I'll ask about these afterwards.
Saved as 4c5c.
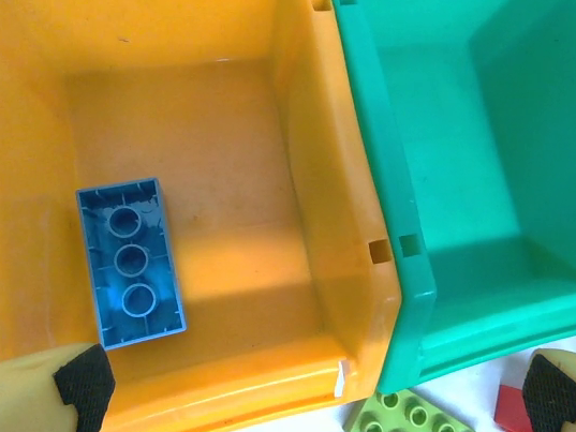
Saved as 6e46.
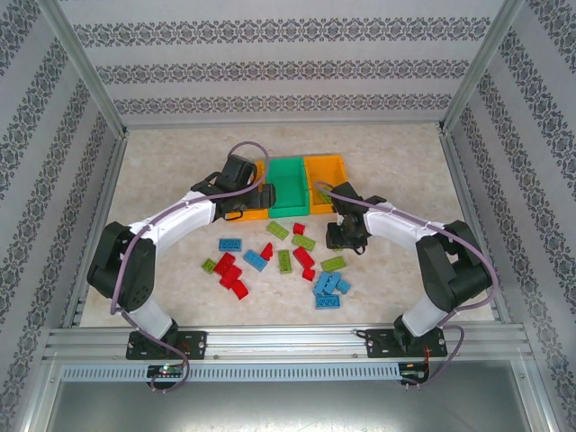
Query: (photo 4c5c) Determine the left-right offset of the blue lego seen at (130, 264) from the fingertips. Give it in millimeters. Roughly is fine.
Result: left: 74
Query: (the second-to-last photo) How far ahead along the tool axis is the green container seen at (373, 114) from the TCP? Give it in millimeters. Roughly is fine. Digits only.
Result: 71
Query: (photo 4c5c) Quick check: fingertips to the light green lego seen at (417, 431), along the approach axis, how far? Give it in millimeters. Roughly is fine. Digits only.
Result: 62
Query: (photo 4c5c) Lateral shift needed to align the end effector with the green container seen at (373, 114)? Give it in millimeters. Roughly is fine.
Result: right: 19
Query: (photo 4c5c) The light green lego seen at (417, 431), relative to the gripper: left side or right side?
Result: right
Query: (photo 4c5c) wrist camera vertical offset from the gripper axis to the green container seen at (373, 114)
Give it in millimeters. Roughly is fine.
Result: up: 40
